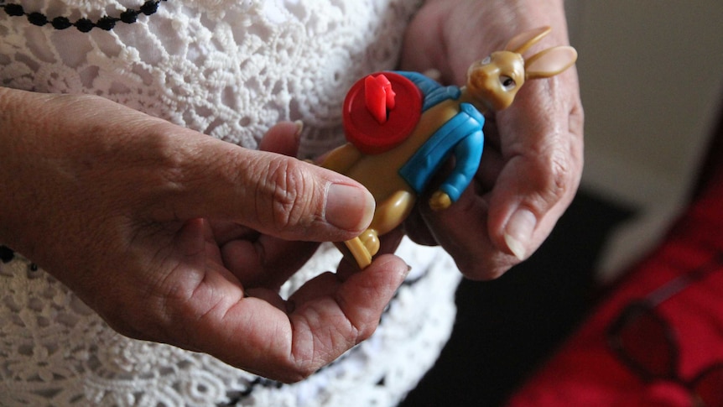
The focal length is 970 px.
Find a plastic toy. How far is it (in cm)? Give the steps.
Pixel: (427, 130)
Edges: (339, 246), (548, 32)
Size in pixels = √((548 − 339)² + (246 − 32)²) = 299 px
True size ≈ 6.0 cm
Depth = focal length × true size ÷ size in pixels = 970 × 6.0 ÷ 299 = 19.5 cm
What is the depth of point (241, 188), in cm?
16.9
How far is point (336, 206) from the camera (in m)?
0.175
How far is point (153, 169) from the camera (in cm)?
17.0
